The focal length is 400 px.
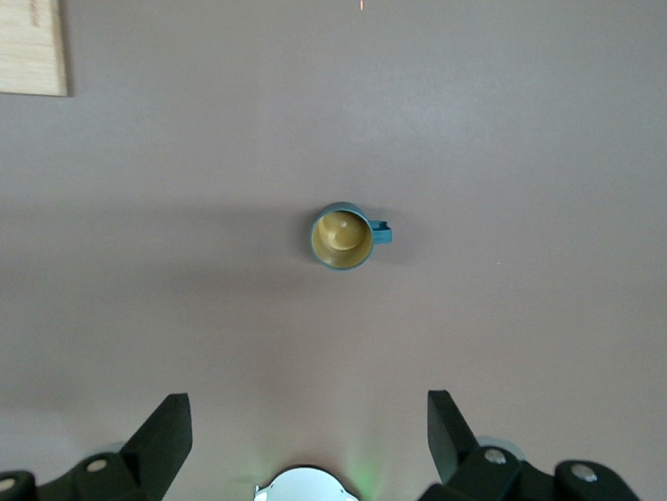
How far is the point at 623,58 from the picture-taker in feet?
1.76

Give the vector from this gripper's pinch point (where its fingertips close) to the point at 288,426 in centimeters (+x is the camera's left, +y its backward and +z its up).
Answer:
(7.2, -52.9, -24.0)

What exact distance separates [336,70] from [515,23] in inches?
9.71

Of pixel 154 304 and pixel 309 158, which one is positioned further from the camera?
pixel 154 304

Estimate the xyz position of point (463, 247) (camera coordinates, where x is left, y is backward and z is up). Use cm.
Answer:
(-19.2, -60.8, 0.6)

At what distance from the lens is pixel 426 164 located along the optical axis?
1.910 feet

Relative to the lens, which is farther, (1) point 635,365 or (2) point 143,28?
(1) point 635,365

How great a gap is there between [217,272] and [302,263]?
13.7cm

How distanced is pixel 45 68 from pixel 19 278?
33.1 centimetres

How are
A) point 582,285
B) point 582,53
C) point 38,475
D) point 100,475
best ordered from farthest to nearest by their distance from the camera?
point 38,475 > point 582,285 > point 582,53 > point 100,475

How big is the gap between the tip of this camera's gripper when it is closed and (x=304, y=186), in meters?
0.46

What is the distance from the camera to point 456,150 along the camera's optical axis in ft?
1.89

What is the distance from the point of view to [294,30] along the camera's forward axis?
549 mm

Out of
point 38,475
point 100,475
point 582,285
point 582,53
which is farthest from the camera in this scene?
point 38,475

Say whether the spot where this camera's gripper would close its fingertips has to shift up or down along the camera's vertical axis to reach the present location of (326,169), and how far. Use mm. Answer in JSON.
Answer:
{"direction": "up", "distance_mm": 180}

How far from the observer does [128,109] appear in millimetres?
583

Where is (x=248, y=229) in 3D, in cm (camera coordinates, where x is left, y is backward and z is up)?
(13.4, -61.7, 3.5)

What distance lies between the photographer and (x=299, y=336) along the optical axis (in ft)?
2.14

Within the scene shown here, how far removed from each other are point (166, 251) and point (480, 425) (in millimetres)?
590

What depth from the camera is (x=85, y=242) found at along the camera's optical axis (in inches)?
24.91

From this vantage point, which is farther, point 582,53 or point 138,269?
point 138,269

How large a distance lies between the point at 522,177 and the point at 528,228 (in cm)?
7.5

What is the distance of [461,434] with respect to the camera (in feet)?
0.38

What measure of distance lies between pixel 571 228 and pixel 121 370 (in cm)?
75.8

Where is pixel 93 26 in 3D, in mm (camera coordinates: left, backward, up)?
(341, -560, 316)

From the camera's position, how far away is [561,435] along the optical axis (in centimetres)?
67.3

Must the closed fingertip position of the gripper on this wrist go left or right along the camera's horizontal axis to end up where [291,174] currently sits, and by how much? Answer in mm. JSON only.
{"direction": "left", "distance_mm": 55}
